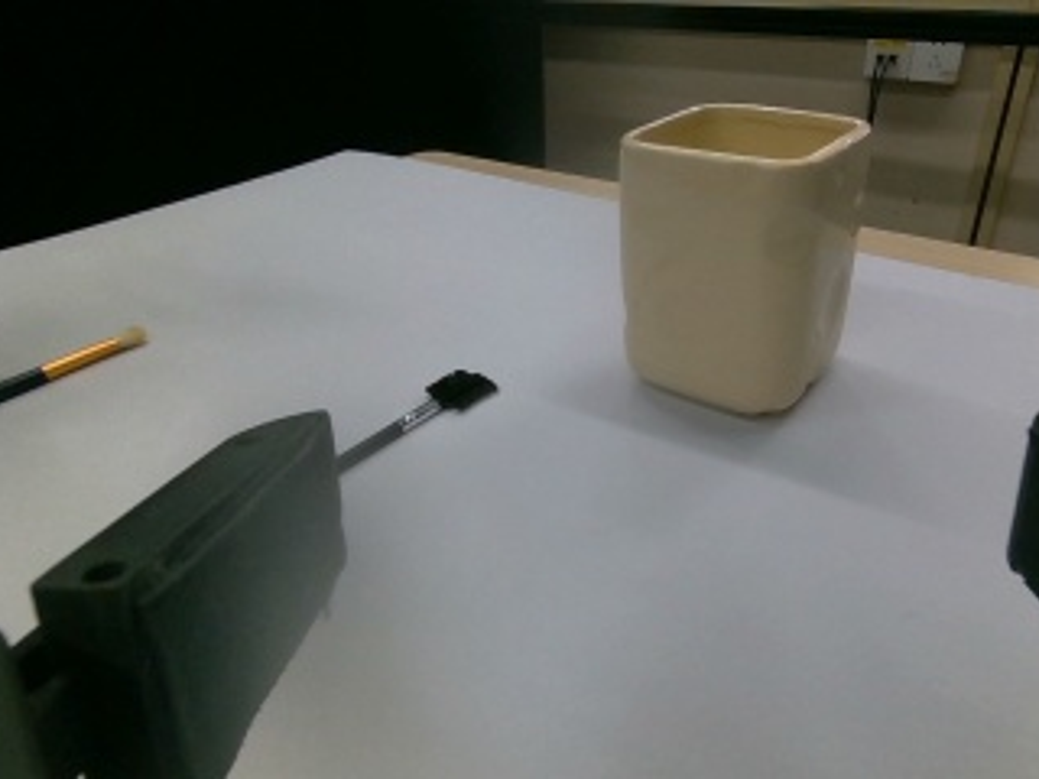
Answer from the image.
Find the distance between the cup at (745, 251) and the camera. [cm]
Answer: approximately 25.7 cm
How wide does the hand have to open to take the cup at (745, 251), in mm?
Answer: approximately 95 mm
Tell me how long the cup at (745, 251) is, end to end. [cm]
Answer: approximately 13.8 cm
